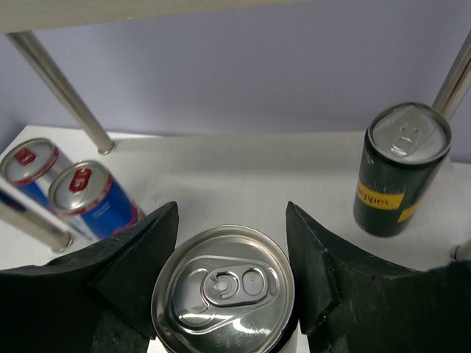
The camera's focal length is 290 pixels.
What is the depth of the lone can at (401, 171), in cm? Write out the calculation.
Actual span ≈ 5.7 cm
Opposite edges: (363, 149), (428, 187)
Span in the image = sqrt((428 - 363)^2 + (187 - 149)^2) = 75 px
Depth = focal length * actual span / span in the image = 290 * 5.7 / 75 = 22.0 cm
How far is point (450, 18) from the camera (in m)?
0.284
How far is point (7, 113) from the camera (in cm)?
61.3
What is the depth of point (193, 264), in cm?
10.4
